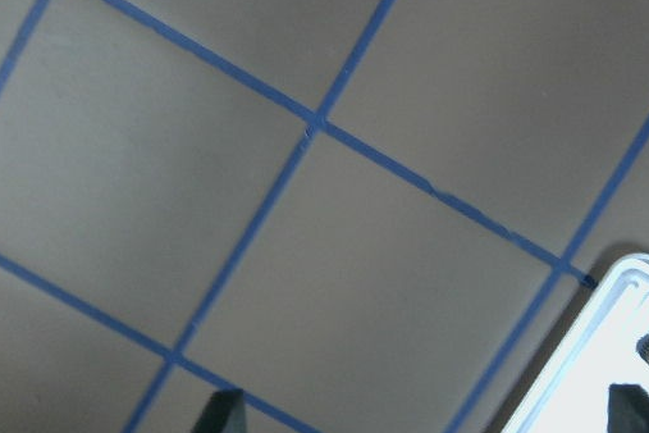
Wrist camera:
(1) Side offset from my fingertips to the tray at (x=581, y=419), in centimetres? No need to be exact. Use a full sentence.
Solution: The side-to-side move that centers the gripper on the tray at (x=581, y=419) is 16 cm right.
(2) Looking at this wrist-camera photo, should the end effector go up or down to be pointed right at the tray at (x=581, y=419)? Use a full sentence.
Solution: From the wrist cam's viewpoint, getting the tool on the tray at (x=581, y=419) means going down.
